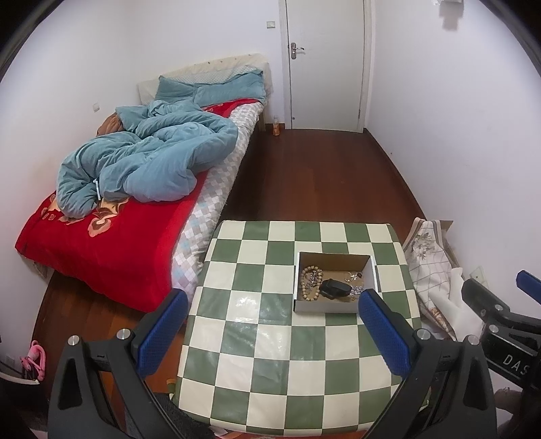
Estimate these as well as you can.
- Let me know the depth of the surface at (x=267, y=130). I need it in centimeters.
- 224 centimeters
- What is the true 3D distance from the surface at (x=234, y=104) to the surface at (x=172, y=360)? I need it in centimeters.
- 179 centimeters
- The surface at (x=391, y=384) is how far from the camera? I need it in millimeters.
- 302 millimeters
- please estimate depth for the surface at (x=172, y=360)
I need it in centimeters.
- 72 centimeters
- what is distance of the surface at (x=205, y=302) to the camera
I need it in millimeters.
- 471 millimeters
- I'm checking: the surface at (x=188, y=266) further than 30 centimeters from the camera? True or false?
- true
